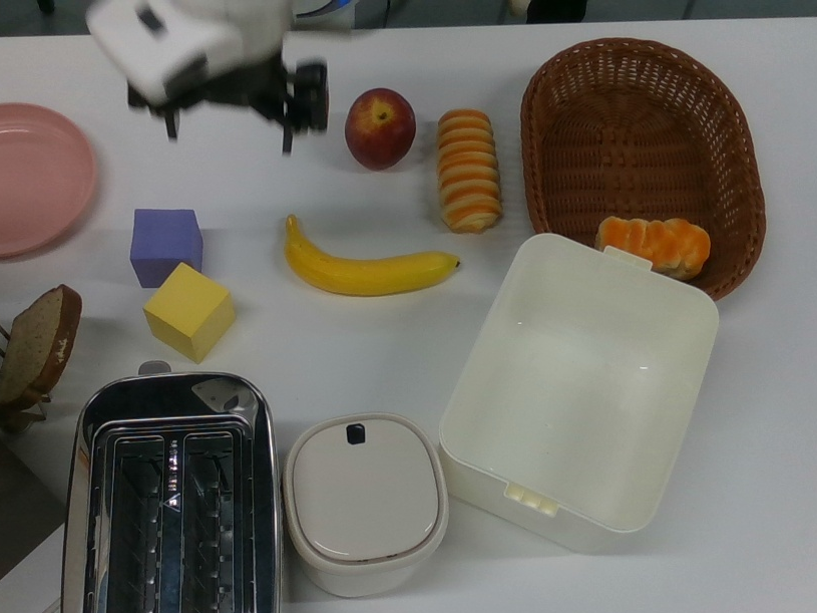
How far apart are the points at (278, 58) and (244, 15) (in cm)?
8.9
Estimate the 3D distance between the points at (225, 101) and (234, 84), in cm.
6.8
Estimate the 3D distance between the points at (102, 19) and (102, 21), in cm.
0.1
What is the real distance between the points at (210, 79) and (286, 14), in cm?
7.6
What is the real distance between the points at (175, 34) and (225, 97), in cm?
14.0
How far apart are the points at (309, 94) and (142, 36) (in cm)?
15.5
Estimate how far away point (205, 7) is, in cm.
51.5
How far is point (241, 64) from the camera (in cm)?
57.9
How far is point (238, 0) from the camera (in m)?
0.508
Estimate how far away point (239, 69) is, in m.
0.583
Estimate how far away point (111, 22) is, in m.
0.523
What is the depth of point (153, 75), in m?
0.523
